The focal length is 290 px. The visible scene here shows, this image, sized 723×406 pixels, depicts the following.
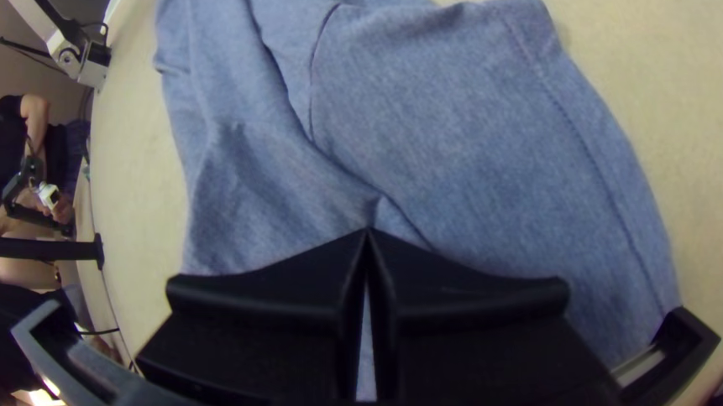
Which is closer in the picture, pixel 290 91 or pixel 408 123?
pixel 408 123

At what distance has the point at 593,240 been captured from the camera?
0.241 feet

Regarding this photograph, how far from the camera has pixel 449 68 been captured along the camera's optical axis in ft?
0.29

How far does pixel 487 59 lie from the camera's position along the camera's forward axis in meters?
0.08

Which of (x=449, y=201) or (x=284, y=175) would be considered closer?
(x=449, y=201)

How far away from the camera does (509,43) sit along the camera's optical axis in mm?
82

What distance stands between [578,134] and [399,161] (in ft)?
0.21

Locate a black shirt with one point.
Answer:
(13,322)

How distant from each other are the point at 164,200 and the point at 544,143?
0.25 meters

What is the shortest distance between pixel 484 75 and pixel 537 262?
0.215 ft

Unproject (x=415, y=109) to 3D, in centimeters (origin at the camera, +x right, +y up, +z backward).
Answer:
(1.8, 3.2, -9.3)

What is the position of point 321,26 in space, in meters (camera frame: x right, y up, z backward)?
(-0.018, 0.074, -0.105)

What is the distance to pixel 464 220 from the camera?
0.295 feet

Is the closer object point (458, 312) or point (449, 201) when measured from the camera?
point (458, 312)

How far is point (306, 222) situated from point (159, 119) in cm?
19.0

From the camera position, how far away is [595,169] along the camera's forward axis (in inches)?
2.89

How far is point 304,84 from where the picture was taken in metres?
0.11

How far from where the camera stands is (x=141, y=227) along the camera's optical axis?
0.22m
